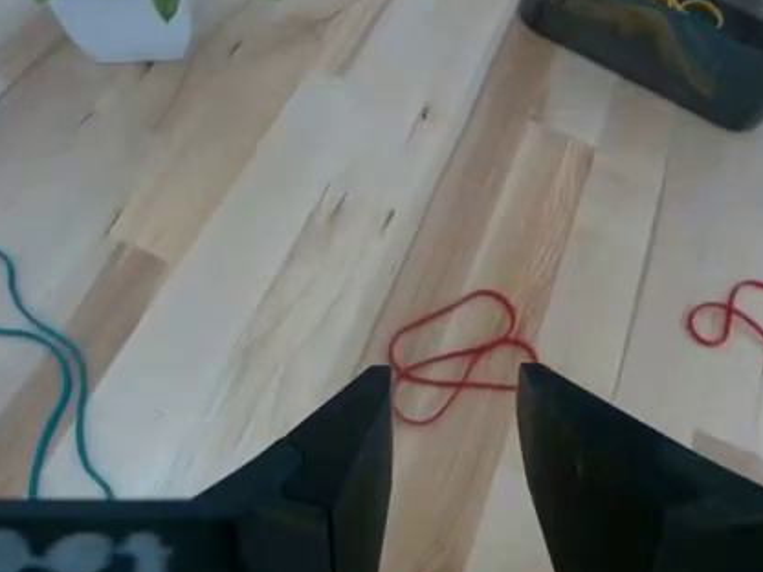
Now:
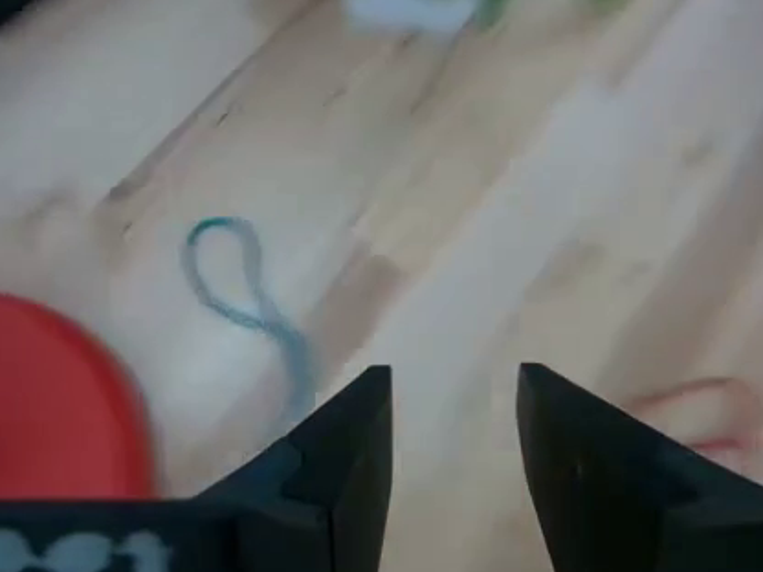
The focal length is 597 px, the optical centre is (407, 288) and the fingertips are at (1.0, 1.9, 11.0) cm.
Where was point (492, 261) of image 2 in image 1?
[248, 236]
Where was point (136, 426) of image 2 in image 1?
out of view
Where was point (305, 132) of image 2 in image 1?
[52, 160]
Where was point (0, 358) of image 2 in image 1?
out of view
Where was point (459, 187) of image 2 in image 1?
[209, 180]
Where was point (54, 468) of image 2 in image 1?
out of view
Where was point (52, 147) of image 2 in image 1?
out of view
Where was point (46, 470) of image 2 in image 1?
out of view
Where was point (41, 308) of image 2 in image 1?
out of view
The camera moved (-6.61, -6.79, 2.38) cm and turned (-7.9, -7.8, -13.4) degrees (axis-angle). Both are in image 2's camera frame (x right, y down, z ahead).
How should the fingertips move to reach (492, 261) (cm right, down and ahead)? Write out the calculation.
In image 1: (248, 236)
Lens distortion: small
With the camera's turn undone = (248, 236) rotated by (7.9, 7.8, 13.4) degrees = (355, 128)
Shift in x = 355 - 492 = -137 px
Pixels from centre = 355 - 407 = -52 px
Depth = (focal length · move right - pixels from centre · move ahead) / shift = (597 · (-6.61) - (-52) · 2.38) / (-137) = (-3946.17 - (-123.76)) / (-137) = -3822.41 / (-137) = 27.9 cm
Right of the camera = (x - centre x) · depth / focal length = (492 - 407) · 27.9 / 597 = 4.0 cm
Down from the camera = (y - centre y) · depth / focal length = (261 - 288) · 27.9 / 597 = -1.3 cm
Offset = (right, down, depth) - fingertips = (4.0, -1.3, 27.9) - (1.0, 1.9, 11.0) = (3.0, -3.2, 16.9) cm
Between the fingers? no
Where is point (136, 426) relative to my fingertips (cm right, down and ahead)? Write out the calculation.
In image 1: out of view, so can't triangulate
Estimated depth ≈ 22.8 cm
Right of the camera = (x - centre x) · depth / focal length = (136 - 407) · 22.8 / 597 = -10.3 cm
Down from the camera = (y - centre y) · depth / focal length = (426 - 288) · 22.8 / 597 = 5.3 cm
Offset = (right, down, depth) - fingertips = (-10.3, 5.3, 22.8) - (1.0, 1.9, 11.0) = (-11.3, 3.4, 11.8) cm
Between the fingers? no
